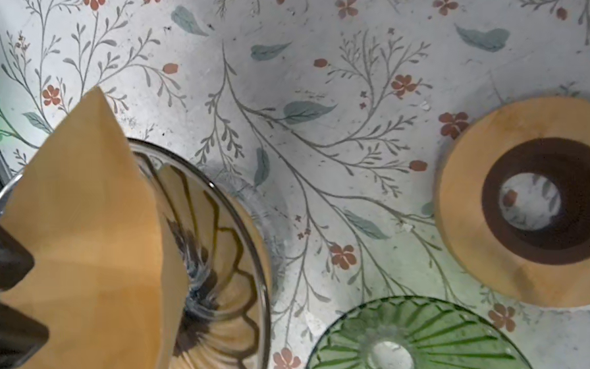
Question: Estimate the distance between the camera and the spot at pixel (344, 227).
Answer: 29.7 centimeters

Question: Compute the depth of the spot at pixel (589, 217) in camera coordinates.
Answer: 27.6 centimeters

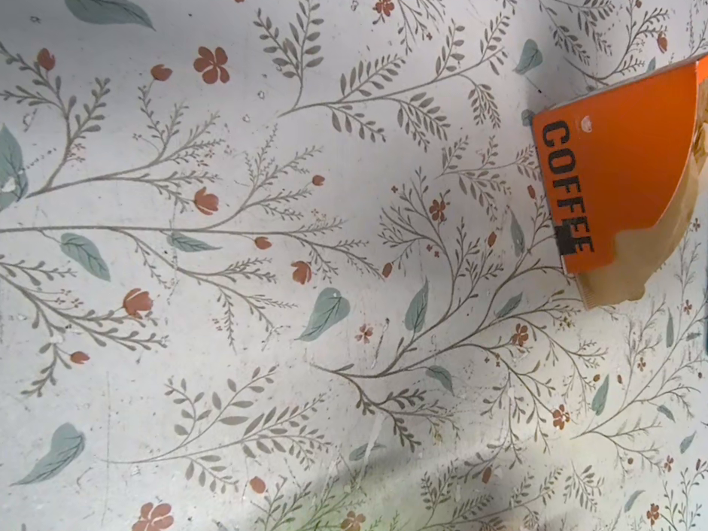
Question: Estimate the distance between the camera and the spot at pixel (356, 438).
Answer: 28.7 centimeters

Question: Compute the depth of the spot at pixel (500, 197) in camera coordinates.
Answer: 34.2 centimeters

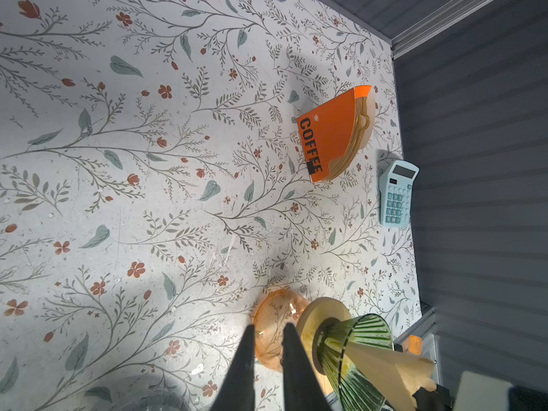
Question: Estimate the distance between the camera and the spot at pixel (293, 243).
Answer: 38.9 centimeters

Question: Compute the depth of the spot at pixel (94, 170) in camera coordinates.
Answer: 23.5 centimeters

